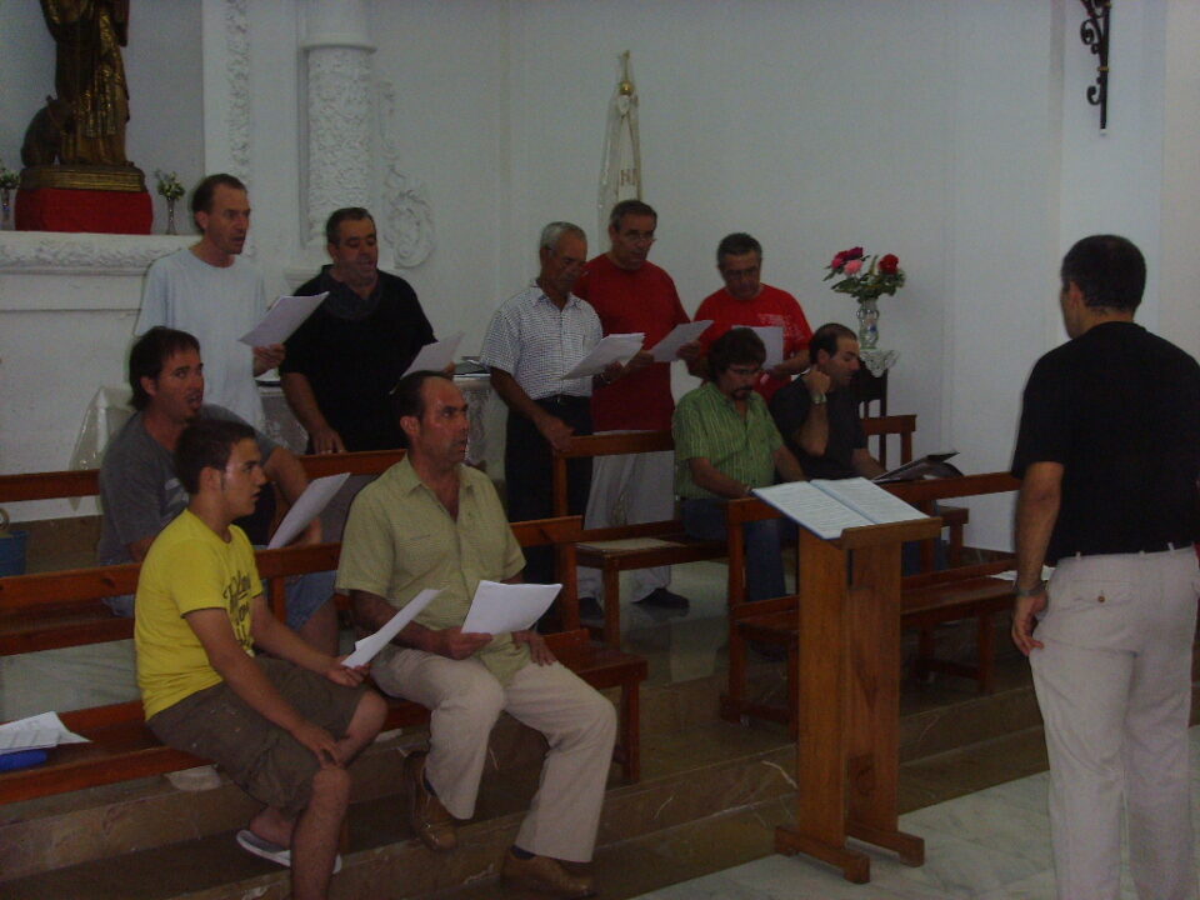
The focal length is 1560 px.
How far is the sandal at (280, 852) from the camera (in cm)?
409.9
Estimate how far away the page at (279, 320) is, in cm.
548.7
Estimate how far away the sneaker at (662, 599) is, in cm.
690.4
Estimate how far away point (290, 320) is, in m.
5.481
